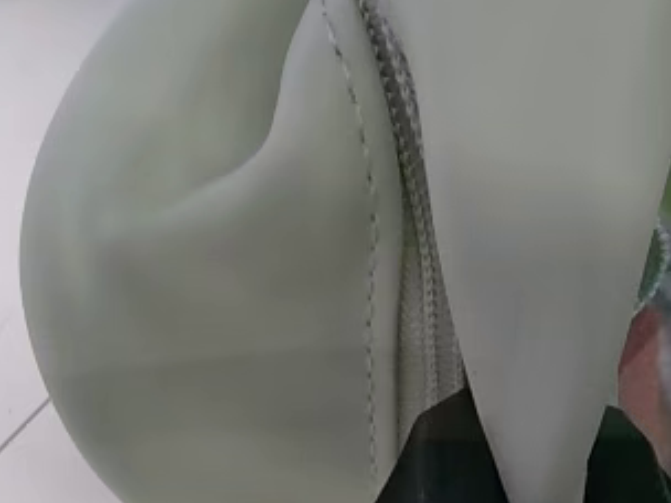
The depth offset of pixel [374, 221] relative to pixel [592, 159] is three centimetres.
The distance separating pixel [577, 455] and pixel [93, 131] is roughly seven centimetres.
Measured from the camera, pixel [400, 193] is nine centimetres away.
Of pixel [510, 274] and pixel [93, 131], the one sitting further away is pixel [93, 131].
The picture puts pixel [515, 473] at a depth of seven centimetres.
